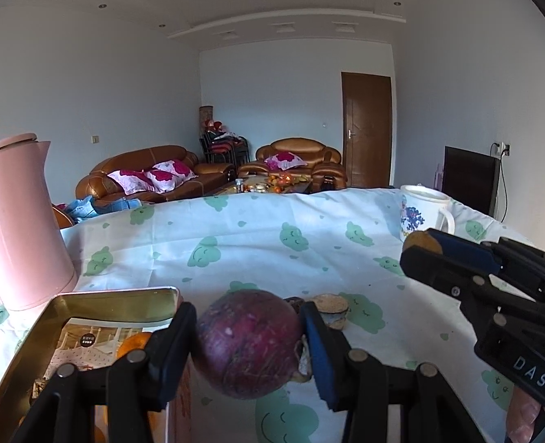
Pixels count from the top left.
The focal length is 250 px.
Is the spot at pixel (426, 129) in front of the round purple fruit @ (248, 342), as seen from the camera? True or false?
false
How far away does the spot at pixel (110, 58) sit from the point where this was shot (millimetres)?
Approximately 2123 millimetres.
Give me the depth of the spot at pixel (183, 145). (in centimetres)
The camera is 389.0 centimetres from the spot at pixel (183, 145).
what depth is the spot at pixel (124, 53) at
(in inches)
About 91.3 inches.
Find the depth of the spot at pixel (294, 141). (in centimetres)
Depth: 387.6 centimetres.
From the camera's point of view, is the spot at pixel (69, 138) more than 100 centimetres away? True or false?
true
